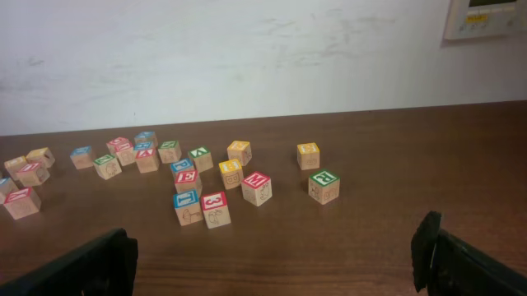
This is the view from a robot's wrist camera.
Do you know how wide the wooden cube seen at (257, 190) is in millimeters? Tell me briefly. -> Around 41 mm across.
Can I get the width of the block seen at (324, 181) in millimeters? Tell me briefly. -> Looks like 38 mm.
Estimate the distance between the camera and the wooden cube seen at (257, 190). (in millimeters) Tell me briefly. -> Somewhere near 352 mm.
